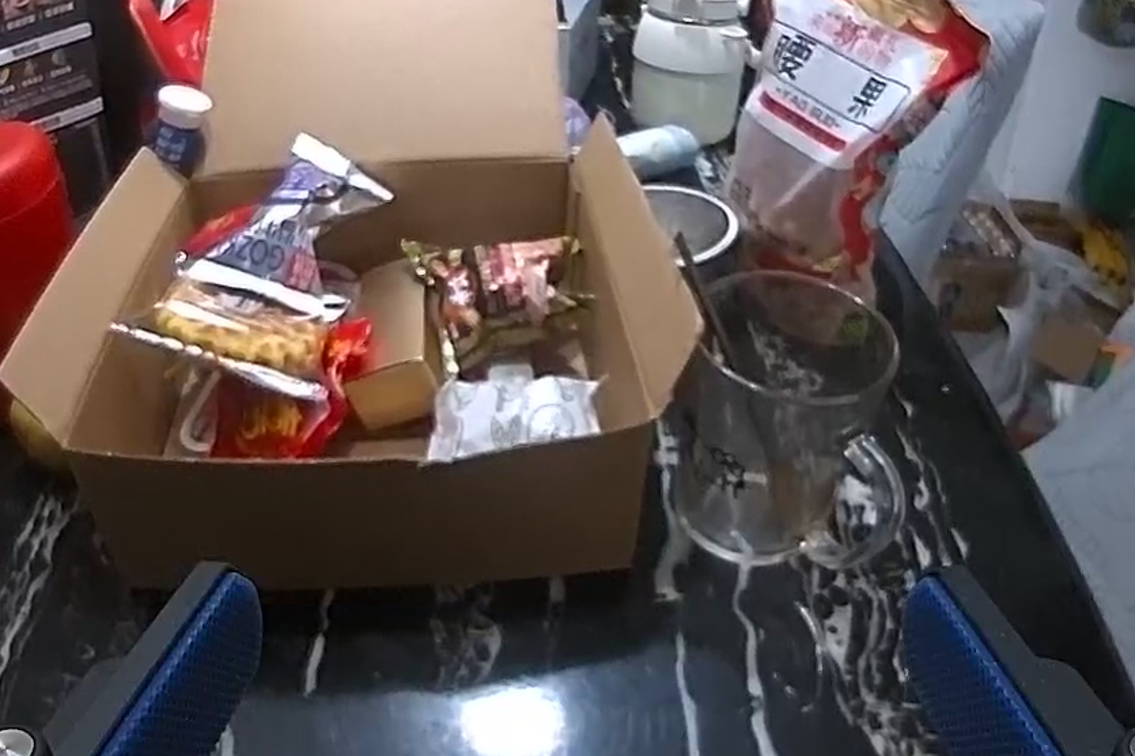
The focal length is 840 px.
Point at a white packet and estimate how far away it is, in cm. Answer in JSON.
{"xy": [511, 416], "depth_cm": 36.4}
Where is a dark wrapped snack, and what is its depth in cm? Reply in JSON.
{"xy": [496, 287], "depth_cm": 42.8}
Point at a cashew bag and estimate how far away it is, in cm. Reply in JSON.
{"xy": [837, 95], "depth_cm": 44.4}
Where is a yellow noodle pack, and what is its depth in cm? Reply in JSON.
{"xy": [231, 339], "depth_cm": 36.0}
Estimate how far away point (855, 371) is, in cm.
34.3
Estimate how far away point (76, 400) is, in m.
0.298
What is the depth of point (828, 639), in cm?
33.3
